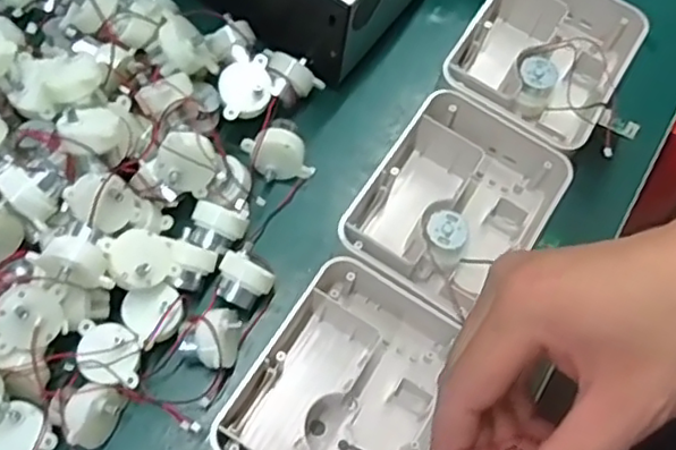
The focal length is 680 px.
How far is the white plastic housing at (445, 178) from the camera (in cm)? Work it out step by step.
Endpoints: (513, 121), (402, 282)
True span ≈ 11.6 cm
Span in the image = sqrt((513 - 402)^2 + (282 - 121)^2) = 196 px
Depth = focal length * true span / span in the image = 680 * 11.6 / 196 = 40.2 cm
